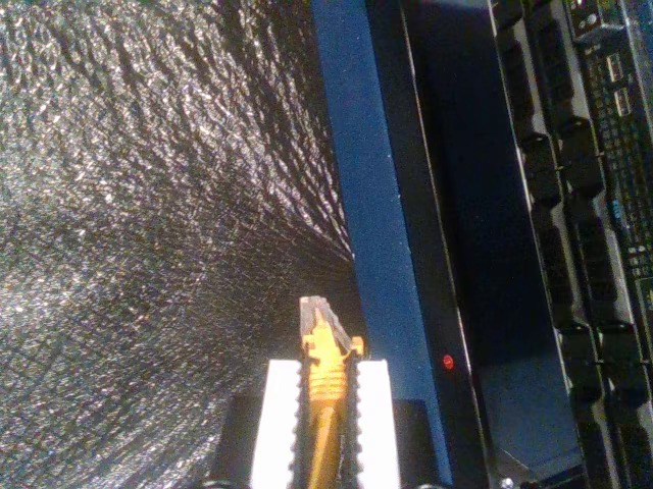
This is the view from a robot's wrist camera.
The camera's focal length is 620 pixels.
The depth of the blue ledge near (x=373, y=234) is 47.3 centimetres.
The depth of the small red light near (x=448, y=360) is 47.3 centimetres.
The depth of the point at (x=197, y=186) is 38.1 centimetres.
